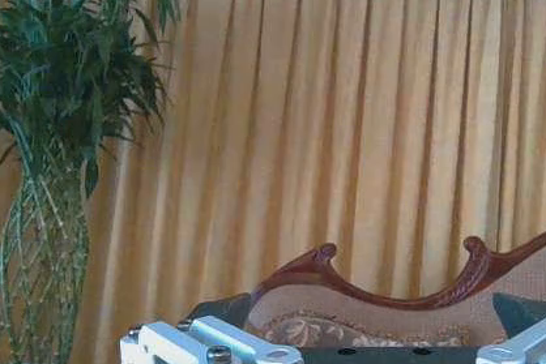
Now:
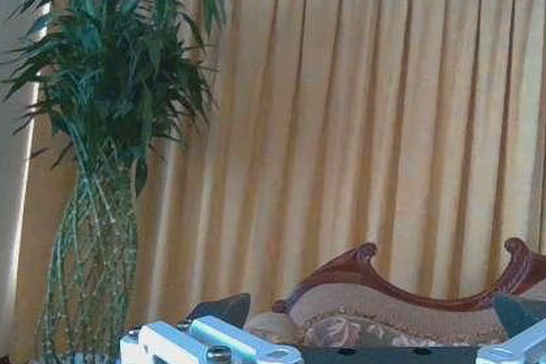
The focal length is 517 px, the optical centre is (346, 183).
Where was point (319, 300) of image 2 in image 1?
[278, 302]
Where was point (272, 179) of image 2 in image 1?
[230, 179]
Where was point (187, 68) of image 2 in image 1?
[140, 65]
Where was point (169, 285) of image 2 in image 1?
[122, 289]
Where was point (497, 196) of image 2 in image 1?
[455, 195]
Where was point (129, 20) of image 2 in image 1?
[78, 14]
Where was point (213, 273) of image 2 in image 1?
[169, 276]
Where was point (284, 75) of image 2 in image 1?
[241, 73]
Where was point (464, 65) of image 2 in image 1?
[423, 66]
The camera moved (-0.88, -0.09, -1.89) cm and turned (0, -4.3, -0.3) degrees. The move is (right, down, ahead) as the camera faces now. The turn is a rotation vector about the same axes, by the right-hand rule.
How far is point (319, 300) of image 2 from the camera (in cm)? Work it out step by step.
Match in image 1: (278, 302)
Lens distortion: small
Without the rotation = (278, 302) rotated by (0, 4.3, 0.3) degrees = (317, 301)
Disparity in x = 317 - 319 = -2 px, too small to triangulate
Depth: about 193.2 cm
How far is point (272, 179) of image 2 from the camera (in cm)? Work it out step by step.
Match in image 1: (230, 179)
Lens distortion: small
Without the rotation = (230, 179) rotated by (0, 4.3, 0.3) degrees = (270, 179)
Disparity in x = 270 - 272 = -2 px, too small to triangulate
Depth: about 258.7 cm
